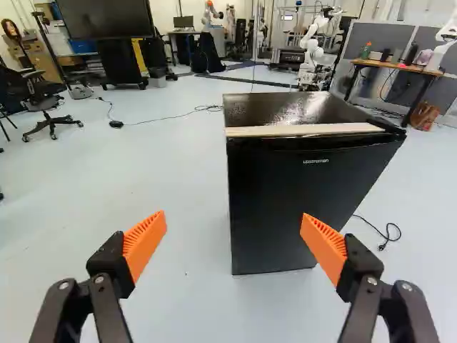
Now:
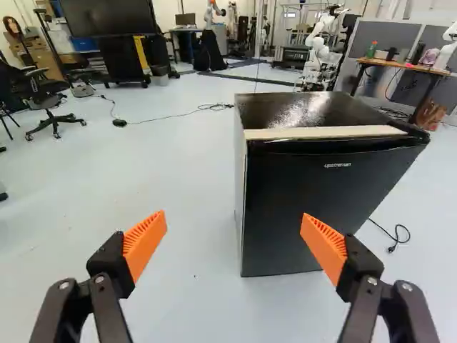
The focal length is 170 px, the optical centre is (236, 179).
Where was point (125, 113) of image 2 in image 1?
[122, 114]
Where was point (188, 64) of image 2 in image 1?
[186, 66]
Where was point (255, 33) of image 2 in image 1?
[253, 35]
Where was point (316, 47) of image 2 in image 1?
[311, 49]
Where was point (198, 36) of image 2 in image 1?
[196, 39]
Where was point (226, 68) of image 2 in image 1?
[223, 70]
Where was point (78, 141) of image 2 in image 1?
[74, 143]
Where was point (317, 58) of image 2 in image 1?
[311, 60]
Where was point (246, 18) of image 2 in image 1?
[244, 20]
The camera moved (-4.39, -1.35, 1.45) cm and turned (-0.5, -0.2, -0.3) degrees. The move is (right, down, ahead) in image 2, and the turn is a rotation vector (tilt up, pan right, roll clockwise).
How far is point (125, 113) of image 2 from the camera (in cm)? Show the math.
In image 1: (122, 114)
Lens distortion: small
With the camera's turn undone = (122, 114) rotated by (0.5, 0.2, 0.3) degrees = (123, 112)
Shift in x = 123 − 125 = -2 px, too small to triangulate
Depth by eye ≈ 258.6 cm
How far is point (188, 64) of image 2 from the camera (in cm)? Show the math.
In image 1: (186, 66)
Lens distortion: small
With the camera's turn undone = (186, 66) rotated by (0.5, 0.2, 0.3) degrees = (187, 64)
Shift in x = 187 − 188 = -1 px, too small to triangulate
Depth by eye ≈ 579.8 cm
